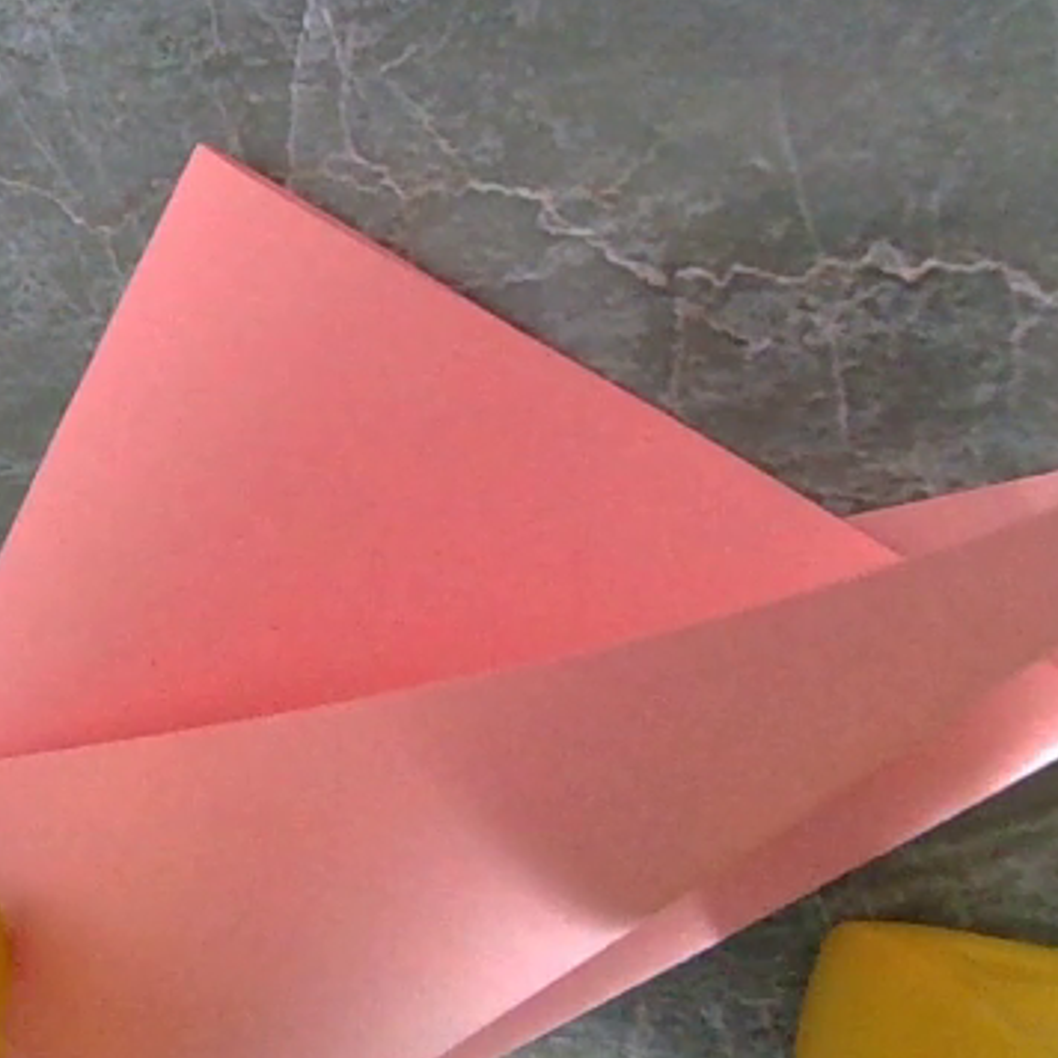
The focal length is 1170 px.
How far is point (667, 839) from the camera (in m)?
0.080
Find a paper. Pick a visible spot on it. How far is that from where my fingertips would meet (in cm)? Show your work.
Where the fingertips would meet: pixel (432, 950), depth ~ 9.3 cm
Paper: pixel (399, 693), depth ~ 8.6 cm
Ahead = object depth - fingertip depth = 8.6 - 9.3 = -0.7 cm
Right of the fingertips ~ -0.2 cm
Down from the fingertips ~ -2.2 cm
Total distance = sqrt(ahead**2 + right**2 + down**2) = sqrt((-0.7)**2 + (-0.2)**2 + (-2.2)**2) = 2.3 cm
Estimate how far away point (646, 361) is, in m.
0.087
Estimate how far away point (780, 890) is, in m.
0.088
